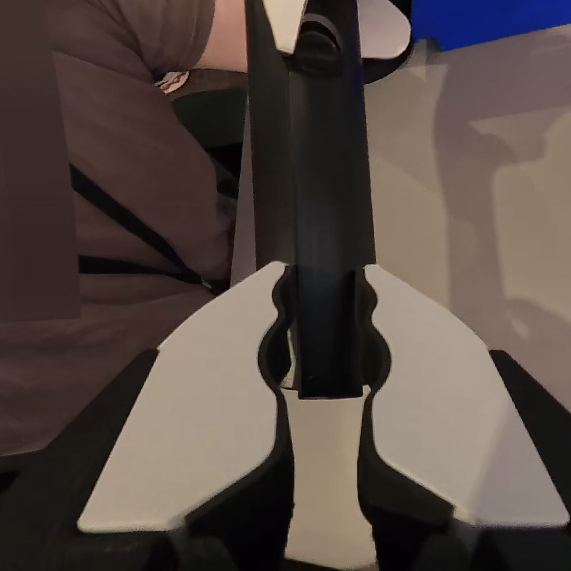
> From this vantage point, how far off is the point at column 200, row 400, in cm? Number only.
8.5
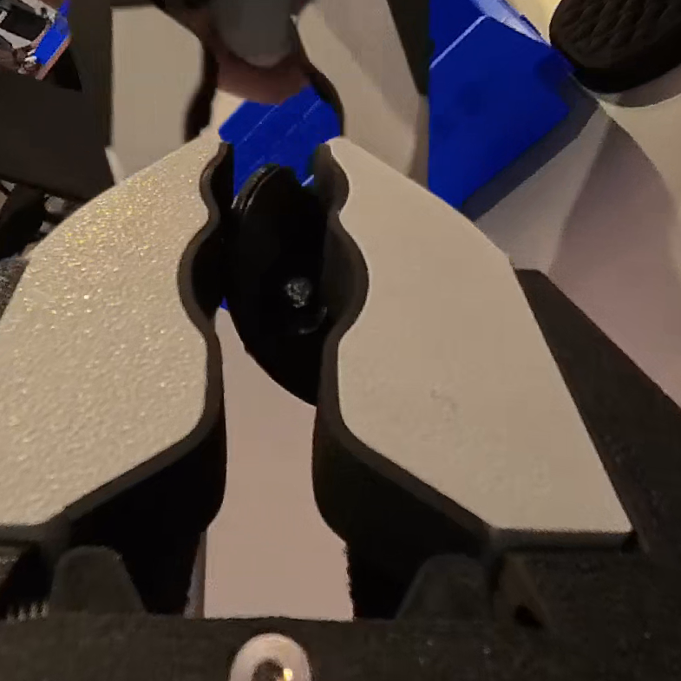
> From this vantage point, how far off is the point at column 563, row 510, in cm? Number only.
7.2
